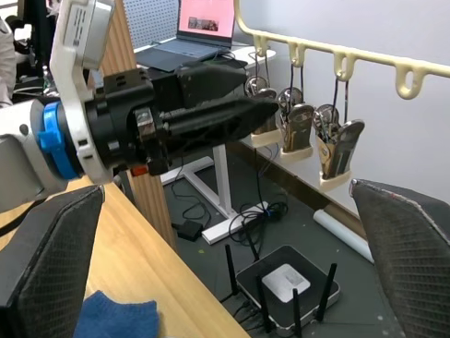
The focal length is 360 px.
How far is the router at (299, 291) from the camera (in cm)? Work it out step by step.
Real span ≈ 29.2 cm
Opposite edges: (231, 287), (338, 294)
Span in pixels = √((338 - 231)² + (294 - 287)²) = 107 px
Distance = focal length · real span / span in pixels = 360 · 29.2 / 107 = 98.2 cm
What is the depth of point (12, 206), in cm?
22.2
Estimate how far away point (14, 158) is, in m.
0.211
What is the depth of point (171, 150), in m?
0.214
